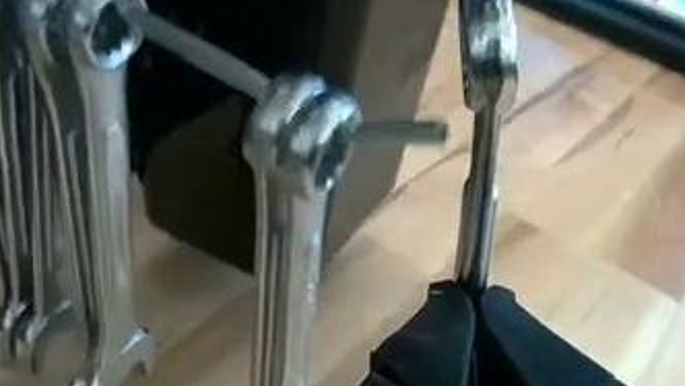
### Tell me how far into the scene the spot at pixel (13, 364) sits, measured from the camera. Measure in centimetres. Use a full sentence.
From the viewpoint of this photo, the spot at pixel (13, 364) is 17 centimetres away.

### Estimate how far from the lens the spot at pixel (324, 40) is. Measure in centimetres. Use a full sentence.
The distance from the camera to the spot at pixel (324, 40) is 16 centimetres.

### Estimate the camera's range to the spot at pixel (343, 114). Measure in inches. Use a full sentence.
Along the camera's viewing axis, the spot at pixel (343, 114) is 4 inches out.

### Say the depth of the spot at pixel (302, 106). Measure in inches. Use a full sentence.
The camera sees the spot at pixel (302, 106) at a depth of 4 inches.

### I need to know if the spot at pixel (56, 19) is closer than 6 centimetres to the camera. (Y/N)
N.

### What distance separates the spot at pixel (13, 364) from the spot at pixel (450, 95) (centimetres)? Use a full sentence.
Measured in 3D, the distance from the spot at pixel (13, 364) to the spot at pixel (450, 95) is 30 centimetres.

